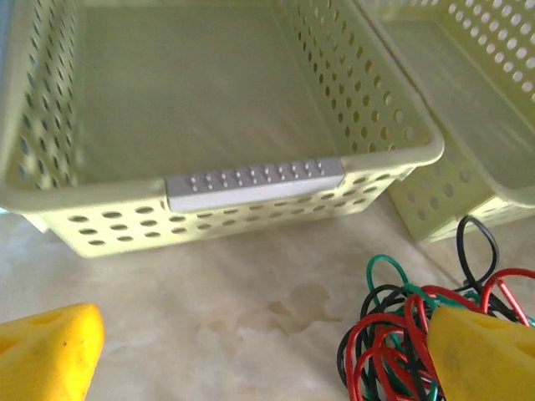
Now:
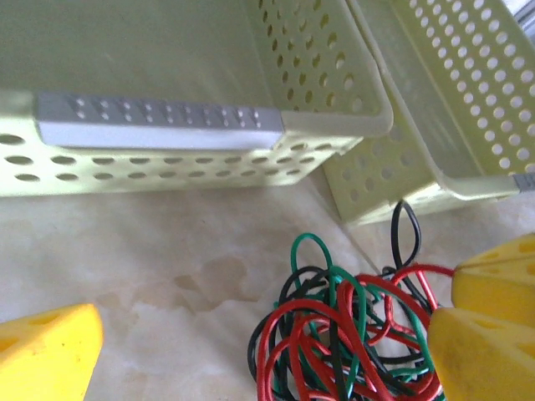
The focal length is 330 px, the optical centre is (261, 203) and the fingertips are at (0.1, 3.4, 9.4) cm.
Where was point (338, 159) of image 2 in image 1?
[400, 184]
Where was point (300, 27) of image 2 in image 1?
[347, 73]
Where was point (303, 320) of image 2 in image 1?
[383, 332]
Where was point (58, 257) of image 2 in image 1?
[177, 294]
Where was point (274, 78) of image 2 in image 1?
[331, 120]
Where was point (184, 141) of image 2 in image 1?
[265, 194]
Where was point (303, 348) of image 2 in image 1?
[386, 358]
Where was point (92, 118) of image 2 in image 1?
[202, 189]
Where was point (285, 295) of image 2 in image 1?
[365, 312]
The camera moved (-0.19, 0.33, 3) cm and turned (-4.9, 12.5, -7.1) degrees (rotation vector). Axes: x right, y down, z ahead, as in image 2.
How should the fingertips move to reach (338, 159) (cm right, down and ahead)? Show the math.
Match in image 1: (400, 184)
Lens distortion: small, but there's too little parallax to triangulate reliably
Depth by eye ≈ 21.8 cm
Right of the camera = (x − centre x) × depth ÷ focal length = (338 − 261) × 21.8 ÷ 330 = 5.1 cm
Down from the camera = (y − centre y) × depth ÷ focal length = (159 − 203) × 21.8 ÷ 330 = -2.9 cm
Offset = (right, down, depth) − fingertips = (5.1, -2.9, 21.8) − (0.1, 3.4, 9.4) = (5.0, -6.3, 12.4) cm
Between the fingers? no
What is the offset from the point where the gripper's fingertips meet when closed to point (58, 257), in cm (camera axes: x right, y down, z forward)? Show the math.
Match in image 1: (177, 294)
Lens distortion: small
Corrected for the turn = (177, 294) rotated by (4.9, -12.5, 7.1) degrees = (87, 254)
Shift in x = 87 − 58 = 29 px
Pixels from centre = 87 − 261 = -174 px
Depth = (focal length × move right − pixels from centre × move ahead) ÷ shift = (330 × (-0.19) − (-174) × 3) ÷ 29 = (-62.7 − (-522)) ÷ 29 = 459.3 ÷ 29 = 15.8 cm
Right of the camera = (x − centre x) × depth ÷ focal length = (58 − 261) × 15.8 ÷ 330 = -9.7 cm
Down from the camera = (y − centre y) × depth ÷ focal length = (257 − 203) × 15.8 ÷ 330 = 2.6 cm
Offset = (right, down, depth) − fingertips = (-9.7, 2.6, 15.8) − (0.1, 3.4, 9.4) = (-9.8, -0.8, 6.4) cm
Between the fingers? no
